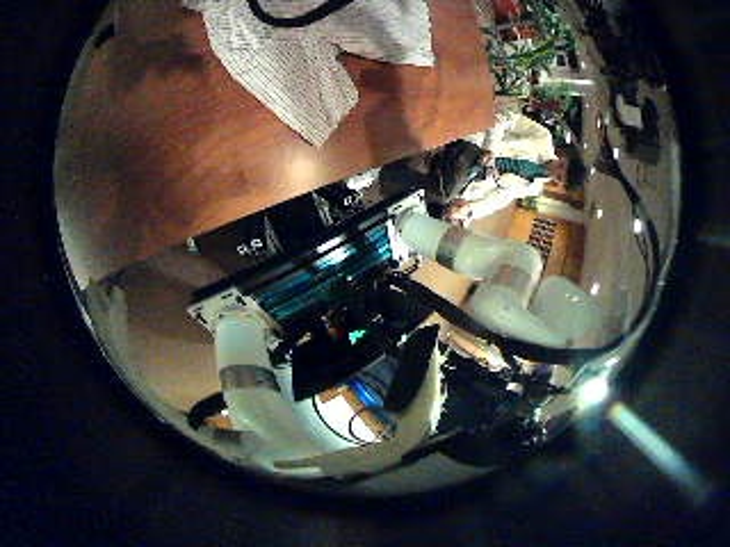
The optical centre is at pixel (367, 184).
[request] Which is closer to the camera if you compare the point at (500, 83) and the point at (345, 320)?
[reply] The point at (345, 320) is closer.
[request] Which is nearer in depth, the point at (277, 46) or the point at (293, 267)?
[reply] The point at (277, 46) is closer to the camera.
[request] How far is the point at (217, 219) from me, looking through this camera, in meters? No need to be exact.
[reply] It's about 0.17 m away.
